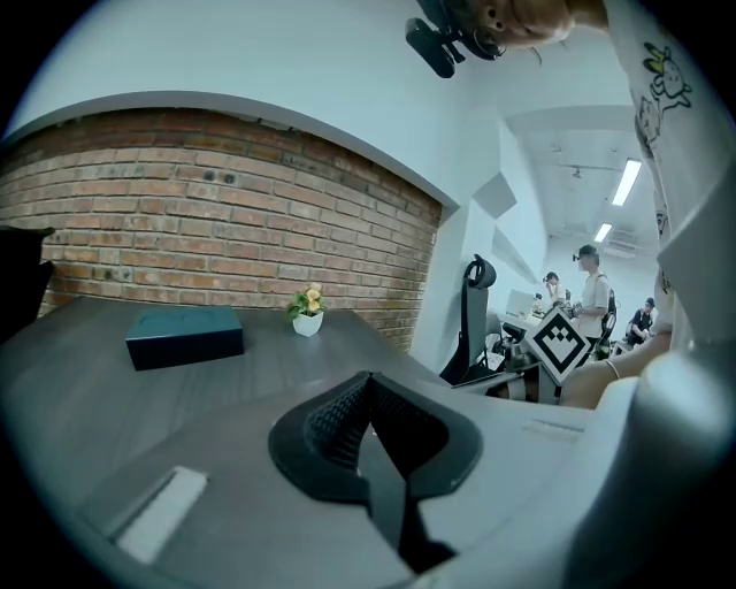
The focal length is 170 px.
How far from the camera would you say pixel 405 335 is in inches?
42.85

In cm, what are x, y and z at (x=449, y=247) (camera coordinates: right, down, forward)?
(45.5, -25.9, 94.2)

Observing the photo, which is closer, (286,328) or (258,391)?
(258,391)

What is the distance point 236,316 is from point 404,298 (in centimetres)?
82.3

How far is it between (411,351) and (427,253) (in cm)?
65.0

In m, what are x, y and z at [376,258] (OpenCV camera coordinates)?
(0.029, -0.164, 0.818)

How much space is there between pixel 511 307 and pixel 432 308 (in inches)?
47.97

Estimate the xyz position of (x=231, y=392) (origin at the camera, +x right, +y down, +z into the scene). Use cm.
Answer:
(-23.8, 17.3, 22.6)

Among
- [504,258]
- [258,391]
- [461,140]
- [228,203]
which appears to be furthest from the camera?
[504,258]

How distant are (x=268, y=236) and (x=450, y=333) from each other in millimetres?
1048

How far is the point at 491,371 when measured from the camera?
1011 millimetres

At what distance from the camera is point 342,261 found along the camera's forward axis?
726 mm

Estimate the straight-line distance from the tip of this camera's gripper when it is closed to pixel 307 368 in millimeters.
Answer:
305

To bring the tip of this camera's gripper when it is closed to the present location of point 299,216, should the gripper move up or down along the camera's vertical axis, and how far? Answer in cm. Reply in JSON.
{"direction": "up", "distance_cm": 33.2}

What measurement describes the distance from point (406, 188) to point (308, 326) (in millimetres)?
796

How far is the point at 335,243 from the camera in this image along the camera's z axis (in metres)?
0.69

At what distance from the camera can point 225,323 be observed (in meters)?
0.31

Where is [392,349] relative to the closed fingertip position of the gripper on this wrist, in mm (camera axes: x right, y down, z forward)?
(61, 123, 410)

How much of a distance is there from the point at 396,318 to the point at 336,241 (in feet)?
1.83

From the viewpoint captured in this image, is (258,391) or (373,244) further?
(373,244)

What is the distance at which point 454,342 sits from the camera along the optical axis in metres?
1.03

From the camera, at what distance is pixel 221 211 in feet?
1.43

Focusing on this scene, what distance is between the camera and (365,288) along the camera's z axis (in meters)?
0.83

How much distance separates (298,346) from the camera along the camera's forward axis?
0.43 metres

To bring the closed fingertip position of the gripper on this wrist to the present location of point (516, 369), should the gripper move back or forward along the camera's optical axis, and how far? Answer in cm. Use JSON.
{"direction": "forward", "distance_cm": 5.6}

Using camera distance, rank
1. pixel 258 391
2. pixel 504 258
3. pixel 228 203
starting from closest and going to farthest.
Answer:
pixel 258 391 → pixel 228 203 → pixel 504 258

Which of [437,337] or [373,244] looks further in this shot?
[437,337]
